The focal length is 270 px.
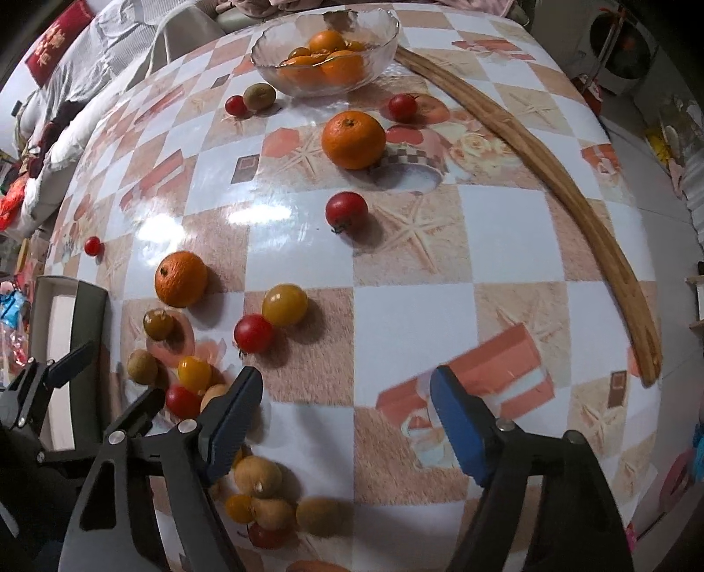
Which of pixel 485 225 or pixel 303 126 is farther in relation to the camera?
pixel 303 126

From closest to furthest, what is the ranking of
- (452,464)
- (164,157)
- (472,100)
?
(452,464), (472,100), (164,157)

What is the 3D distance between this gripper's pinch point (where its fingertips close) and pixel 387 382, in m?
0.021

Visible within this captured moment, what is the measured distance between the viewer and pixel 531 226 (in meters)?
0.134

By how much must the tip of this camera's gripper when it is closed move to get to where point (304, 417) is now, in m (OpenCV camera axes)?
(-0.024, 0.027, 0.007)

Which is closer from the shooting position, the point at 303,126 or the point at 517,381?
the point at 517,381

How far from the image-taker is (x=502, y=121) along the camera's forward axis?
137 millimetres

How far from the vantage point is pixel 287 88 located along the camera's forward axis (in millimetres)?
156

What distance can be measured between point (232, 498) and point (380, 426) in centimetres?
10.3

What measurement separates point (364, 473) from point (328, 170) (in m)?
0.183

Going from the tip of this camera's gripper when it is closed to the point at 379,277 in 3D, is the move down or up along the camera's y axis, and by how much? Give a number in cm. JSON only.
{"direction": "up", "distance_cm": 4.9}

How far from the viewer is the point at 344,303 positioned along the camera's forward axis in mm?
144

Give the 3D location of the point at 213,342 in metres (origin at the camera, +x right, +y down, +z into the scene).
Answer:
(-0.082, 0.026, 0.153)

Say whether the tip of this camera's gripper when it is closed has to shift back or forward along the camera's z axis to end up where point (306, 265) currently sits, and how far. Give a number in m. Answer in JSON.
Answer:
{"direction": "forward", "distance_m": 0.022}

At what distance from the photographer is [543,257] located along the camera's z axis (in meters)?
0.130

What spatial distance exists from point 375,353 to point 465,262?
0.228ft

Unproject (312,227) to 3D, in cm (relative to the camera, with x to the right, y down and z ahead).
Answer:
(-2.0, -4.3, 15.5)

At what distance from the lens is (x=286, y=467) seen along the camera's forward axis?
0.133 m

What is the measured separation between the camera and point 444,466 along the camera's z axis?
0.393ft

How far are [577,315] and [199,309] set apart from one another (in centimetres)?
23.9

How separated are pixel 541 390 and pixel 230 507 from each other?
0.642 ft

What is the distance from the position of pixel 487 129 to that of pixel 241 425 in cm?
23.2

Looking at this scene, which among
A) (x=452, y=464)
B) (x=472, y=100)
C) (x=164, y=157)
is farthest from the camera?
(x=164, y=157)

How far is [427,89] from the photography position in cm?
16.3

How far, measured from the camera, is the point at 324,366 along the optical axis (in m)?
0.140

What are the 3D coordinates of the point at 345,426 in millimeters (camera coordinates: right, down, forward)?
(0, 67, 132)

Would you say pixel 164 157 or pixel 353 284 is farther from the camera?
pixel 164 157
